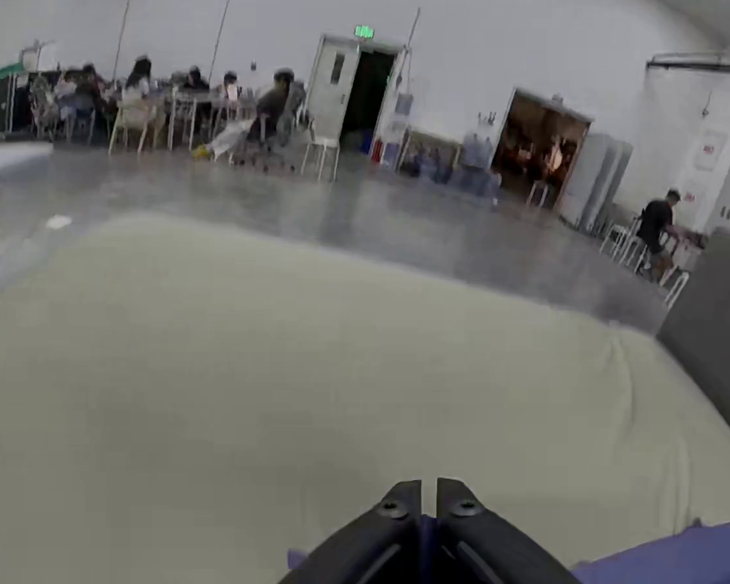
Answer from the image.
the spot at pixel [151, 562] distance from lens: 26.2 cm
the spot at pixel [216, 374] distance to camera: 50.0 cm
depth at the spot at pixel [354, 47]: 554.5 cm
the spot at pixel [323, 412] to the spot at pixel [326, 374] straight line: 7.5 cm
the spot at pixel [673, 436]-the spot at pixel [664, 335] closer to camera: the spot at pixel [673, 436]
